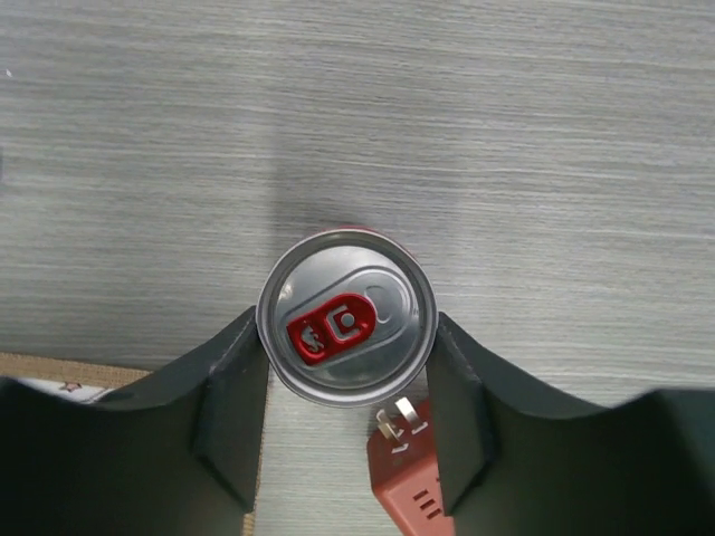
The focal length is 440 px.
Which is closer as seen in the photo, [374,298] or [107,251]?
[374,298]

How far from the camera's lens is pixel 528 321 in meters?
0.265

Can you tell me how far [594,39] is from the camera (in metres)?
0.246

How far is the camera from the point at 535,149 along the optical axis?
25.2cm

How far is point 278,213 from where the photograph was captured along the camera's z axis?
249 mm

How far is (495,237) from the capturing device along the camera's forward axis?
257mm

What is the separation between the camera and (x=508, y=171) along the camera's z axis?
0.829 ft

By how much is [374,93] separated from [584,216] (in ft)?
0.469

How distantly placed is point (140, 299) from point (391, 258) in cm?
18.9

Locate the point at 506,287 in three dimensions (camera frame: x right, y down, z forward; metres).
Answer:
(0.088, 0.012, 0.261)

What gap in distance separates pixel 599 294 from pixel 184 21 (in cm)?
28.4

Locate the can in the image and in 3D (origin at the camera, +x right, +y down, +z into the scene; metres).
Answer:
(346, 324), at (-0.003, 0.015, 0.119)

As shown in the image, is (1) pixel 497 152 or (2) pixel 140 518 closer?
(2) pixel 140 518

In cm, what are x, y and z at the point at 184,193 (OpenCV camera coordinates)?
(-9.8, -4.1, 24.4)

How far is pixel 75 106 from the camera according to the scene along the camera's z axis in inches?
9.26

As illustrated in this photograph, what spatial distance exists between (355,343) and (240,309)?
0.500ft

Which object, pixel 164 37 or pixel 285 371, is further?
pixel 164 37

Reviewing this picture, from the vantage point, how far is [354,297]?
117 millimetres
